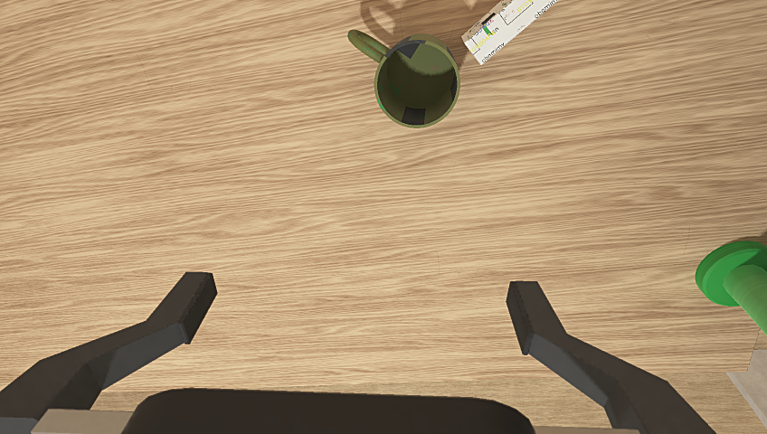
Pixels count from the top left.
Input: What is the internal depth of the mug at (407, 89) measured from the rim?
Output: 7 cm
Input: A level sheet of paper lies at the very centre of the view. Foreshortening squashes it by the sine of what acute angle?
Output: 60°
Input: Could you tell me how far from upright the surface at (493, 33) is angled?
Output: 90°
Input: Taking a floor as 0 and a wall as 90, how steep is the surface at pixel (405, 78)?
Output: 0°
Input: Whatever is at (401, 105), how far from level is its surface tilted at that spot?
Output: 87°
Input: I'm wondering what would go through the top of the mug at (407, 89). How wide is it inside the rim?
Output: 8 cm
